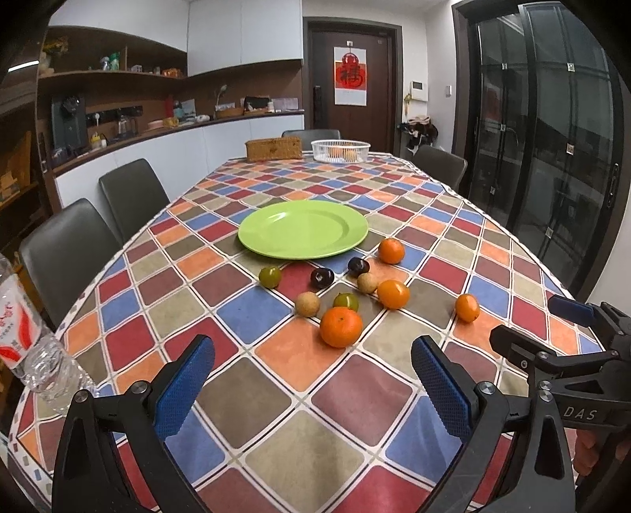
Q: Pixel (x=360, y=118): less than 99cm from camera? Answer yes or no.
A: No
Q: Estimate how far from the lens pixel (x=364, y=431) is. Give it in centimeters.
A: Roughly 15.8cm
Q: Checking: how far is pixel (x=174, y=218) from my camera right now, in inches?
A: Roughly 20.6in
